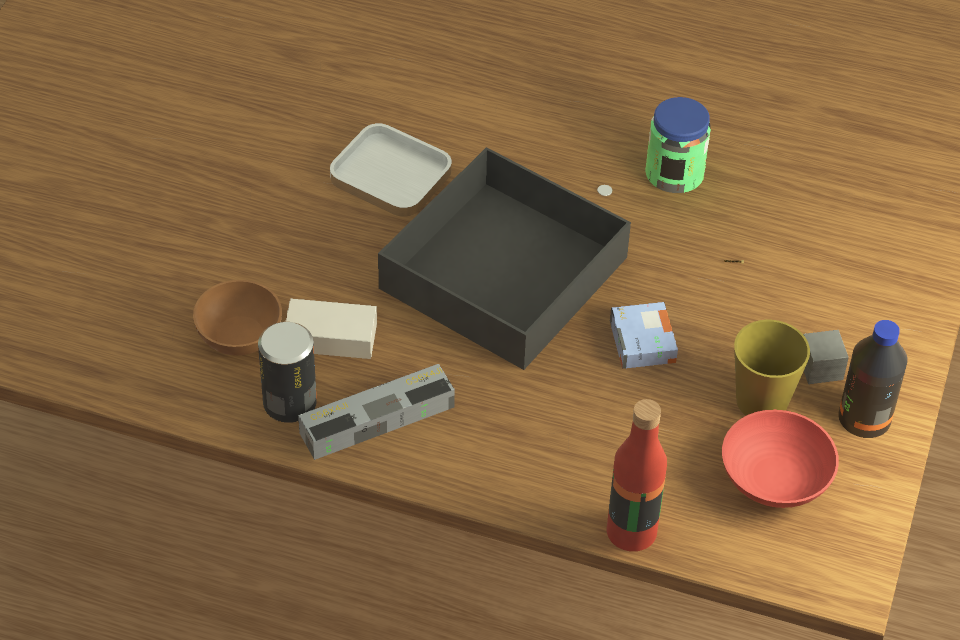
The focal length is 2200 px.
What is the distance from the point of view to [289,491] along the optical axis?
12.026 feet

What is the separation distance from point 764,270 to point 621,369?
0.850ft

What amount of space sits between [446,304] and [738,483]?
17.45 inches

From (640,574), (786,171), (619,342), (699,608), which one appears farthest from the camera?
(699,608)

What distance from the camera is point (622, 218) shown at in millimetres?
2841

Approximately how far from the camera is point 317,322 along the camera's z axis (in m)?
2.758

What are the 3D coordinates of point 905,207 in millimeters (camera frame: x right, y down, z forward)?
(573, -151, 2959)

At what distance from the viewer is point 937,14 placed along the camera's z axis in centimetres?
321.5

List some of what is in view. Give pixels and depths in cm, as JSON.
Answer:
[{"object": "bowl", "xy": [236, 315], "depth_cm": 280.1}, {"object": "bottle", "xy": [638, 482], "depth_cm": 248.1}]

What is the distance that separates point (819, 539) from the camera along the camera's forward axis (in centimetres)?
260.1

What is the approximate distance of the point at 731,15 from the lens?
3.203 metres

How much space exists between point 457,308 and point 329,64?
530mm

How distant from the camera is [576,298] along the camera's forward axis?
2.799m

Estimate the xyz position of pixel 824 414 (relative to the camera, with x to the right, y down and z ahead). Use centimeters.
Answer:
(42.7, 11.7, 272.4)

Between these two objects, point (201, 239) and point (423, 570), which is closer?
point (201, 239)

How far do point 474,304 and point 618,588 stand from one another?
96.1cm

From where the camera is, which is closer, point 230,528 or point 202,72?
point 202,72

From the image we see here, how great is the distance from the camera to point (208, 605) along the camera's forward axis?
351.6cm
